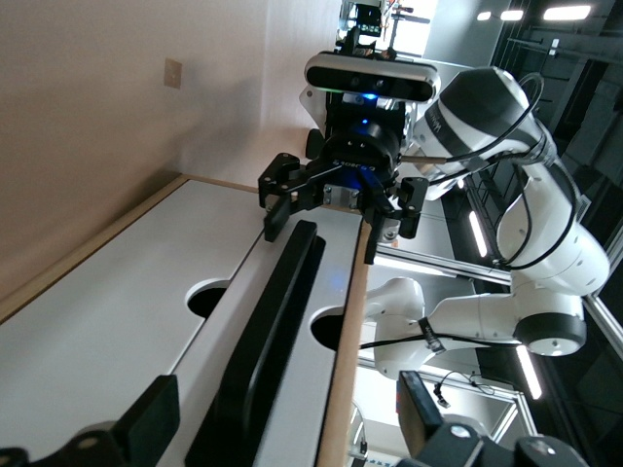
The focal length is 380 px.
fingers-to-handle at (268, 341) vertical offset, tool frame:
0.01 m up
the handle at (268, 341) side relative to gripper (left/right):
left
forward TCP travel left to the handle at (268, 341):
0.02 m
